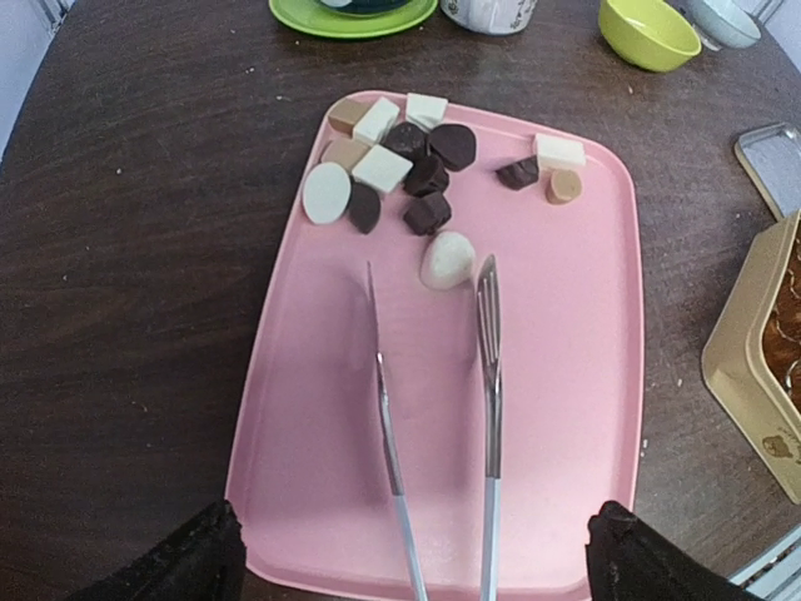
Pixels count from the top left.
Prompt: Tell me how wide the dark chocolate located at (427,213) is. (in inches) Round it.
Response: 1

